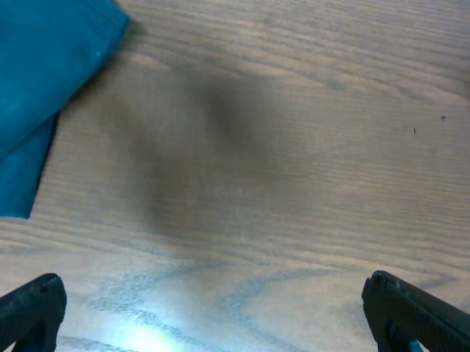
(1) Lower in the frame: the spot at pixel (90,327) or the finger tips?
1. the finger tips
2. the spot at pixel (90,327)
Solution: 2
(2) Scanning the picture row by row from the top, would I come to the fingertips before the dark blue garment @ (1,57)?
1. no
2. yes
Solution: 1
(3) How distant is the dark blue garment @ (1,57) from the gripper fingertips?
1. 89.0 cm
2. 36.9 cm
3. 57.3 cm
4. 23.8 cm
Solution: 4
